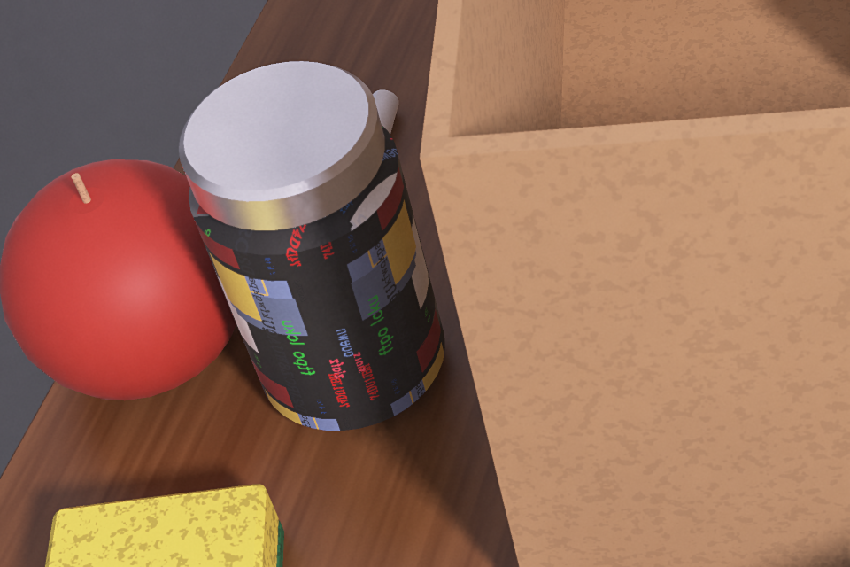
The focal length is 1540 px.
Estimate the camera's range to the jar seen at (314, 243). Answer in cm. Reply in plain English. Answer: In this image, the depth of the jar seen at (314, 243) is roughly 41.2 centimetres.
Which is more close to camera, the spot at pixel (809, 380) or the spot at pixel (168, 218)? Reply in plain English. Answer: Out of the spot at pixel (809, 380) and the spot at pixel (168, 218), closest to the camera is the spot at pixel (809, 380).
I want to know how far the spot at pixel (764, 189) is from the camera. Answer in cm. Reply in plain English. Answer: The range from the camera to the spot at pixel (764, 189) is 30.1 centimetres.
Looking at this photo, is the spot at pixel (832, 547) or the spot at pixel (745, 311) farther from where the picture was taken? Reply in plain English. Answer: Of the spot at pixel (832, 547) and the spot at pixel (745, 311), the more distant from the viewpoint is the spot at pixel (832, 547).
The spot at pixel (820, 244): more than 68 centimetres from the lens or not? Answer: no
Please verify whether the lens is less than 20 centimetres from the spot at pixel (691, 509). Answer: no
